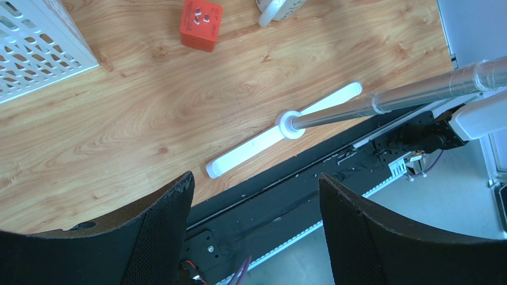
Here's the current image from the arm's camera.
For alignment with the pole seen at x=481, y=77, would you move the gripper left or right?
right

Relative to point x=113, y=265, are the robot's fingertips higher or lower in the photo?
higher

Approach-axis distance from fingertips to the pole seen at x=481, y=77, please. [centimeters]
approx. 7.3 cm

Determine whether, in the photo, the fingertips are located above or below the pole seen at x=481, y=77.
below

